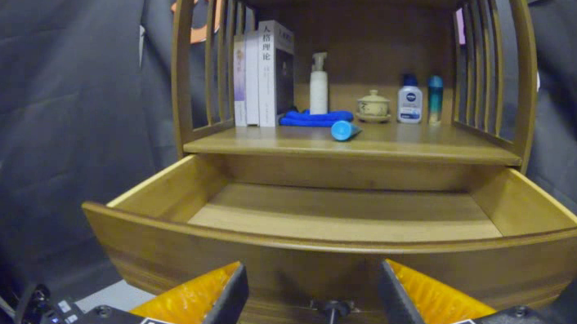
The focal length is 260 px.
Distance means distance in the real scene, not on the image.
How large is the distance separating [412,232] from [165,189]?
353mm

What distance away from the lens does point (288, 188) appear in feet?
1.649

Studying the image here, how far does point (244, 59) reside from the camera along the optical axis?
1.757 feet

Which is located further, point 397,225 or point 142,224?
point 397,225

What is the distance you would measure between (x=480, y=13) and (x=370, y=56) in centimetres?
32.1

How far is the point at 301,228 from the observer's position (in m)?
0.366

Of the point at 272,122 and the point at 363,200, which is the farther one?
the point at 272,122

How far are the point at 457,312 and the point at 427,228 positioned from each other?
29.4cm

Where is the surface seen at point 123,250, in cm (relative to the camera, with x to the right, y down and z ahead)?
(-16.3, 9.5, 20.3)

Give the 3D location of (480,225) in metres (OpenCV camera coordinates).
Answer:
(0.288, 0.113, 0.311)

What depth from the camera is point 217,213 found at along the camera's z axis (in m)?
0.417

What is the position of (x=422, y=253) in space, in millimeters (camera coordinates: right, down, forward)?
(75, 61, 128)

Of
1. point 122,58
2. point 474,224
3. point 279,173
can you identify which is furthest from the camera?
point 122,58

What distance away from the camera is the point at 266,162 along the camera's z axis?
500 millimetres

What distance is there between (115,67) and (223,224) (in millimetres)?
994

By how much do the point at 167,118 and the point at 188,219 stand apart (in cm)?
98.3

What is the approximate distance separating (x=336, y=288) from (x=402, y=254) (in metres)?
0.051

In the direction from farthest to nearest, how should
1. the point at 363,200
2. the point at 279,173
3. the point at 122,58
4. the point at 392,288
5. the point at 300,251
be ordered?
the point at 122,58 → the point at 279,173 → the point at 363,200 → the point at 300,251 → the point at 392,288

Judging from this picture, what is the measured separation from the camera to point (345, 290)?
14.8 centimetres

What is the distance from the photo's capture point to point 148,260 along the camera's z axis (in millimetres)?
196

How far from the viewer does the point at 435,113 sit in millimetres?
582

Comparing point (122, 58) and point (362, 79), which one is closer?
point (362, 79)

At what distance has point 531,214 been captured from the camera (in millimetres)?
207
